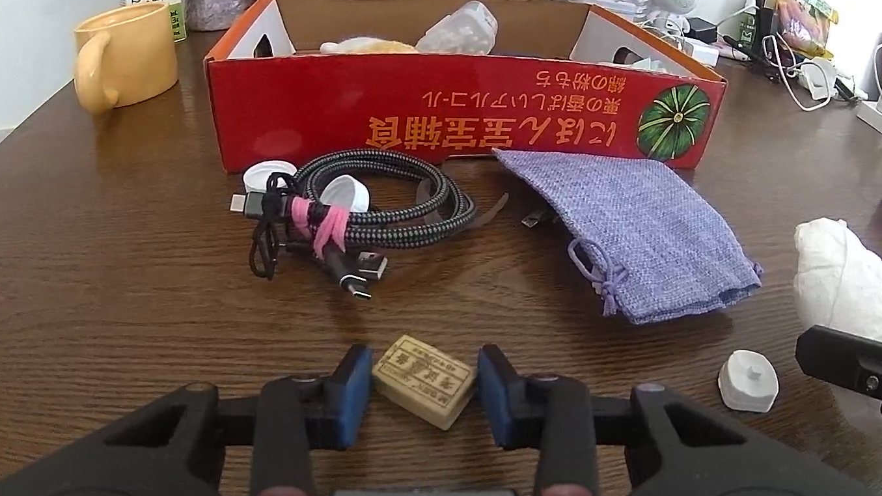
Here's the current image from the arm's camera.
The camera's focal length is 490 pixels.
The physical width of the small tan block at (422, 382) comes out to 0.024m.
The span of the small tan block at (422, 382) along its longest direction is 0.033m.
Taking depth into account, the small tan block at (422, 382) and the bench at (103, 323) are 0.140m apart.
Measured from the camera, the bench at (103, 323) is 0.175m away.
